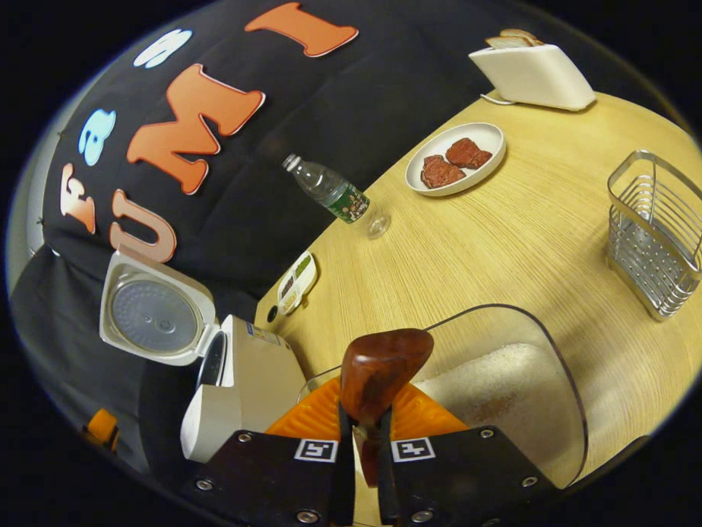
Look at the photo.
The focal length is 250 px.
In this picture, how far from the camera is the spot at (x=315, y=401) in meters? -> The spot at (x=315, y=401) sits about 0.099 m away.
quick check: the spot at (x=175, y=238) or the spot at (x=539, y=392) closer to cam? -> It looks like the spot at (x=539, y=392) is nearer.
Report the depth value at the spot at (x=328, y=242). Use meters. -> The depth is 0.625 m.
Distance of the spot at (x=246, y=167) from the lens in meters? -> Depth: 0.538 m.
